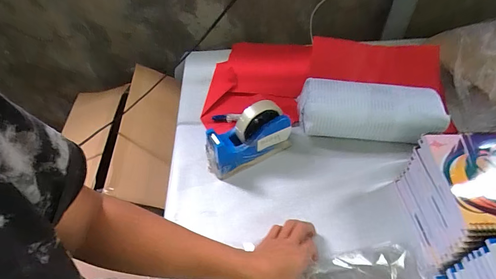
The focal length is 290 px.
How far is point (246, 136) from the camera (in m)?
0.502
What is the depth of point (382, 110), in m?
0.526
